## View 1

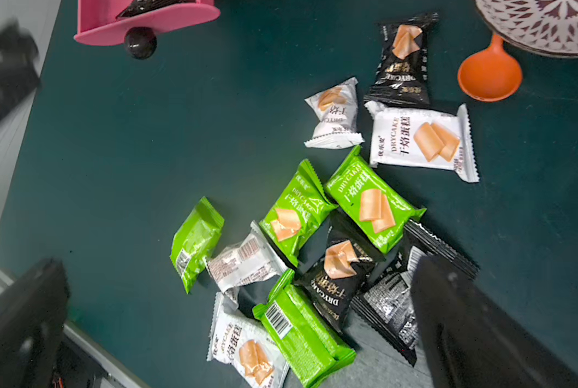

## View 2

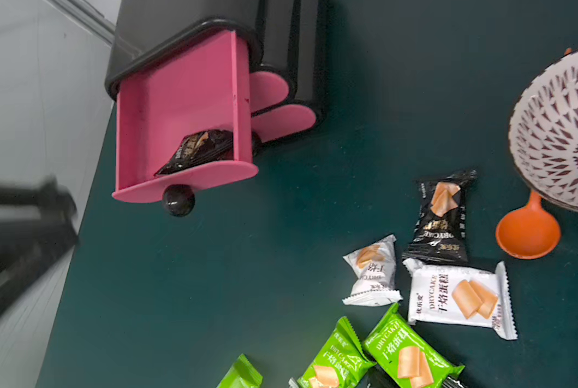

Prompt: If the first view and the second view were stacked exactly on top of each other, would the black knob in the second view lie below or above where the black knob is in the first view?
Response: Below

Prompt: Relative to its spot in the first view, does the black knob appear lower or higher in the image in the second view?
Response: Lower

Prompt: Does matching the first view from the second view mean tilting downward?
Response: Yes

